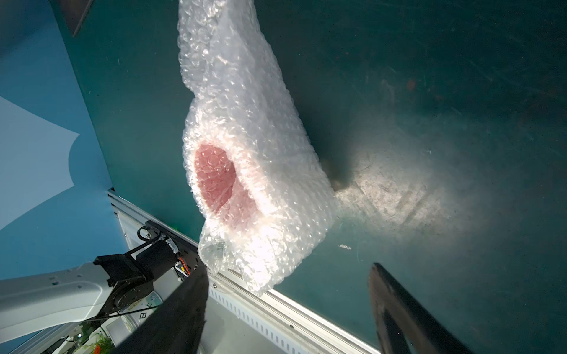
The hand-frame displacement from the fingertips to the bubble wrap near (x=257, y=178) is 2 centimeters left, 2 centimeters up and 5 centimeters forward.
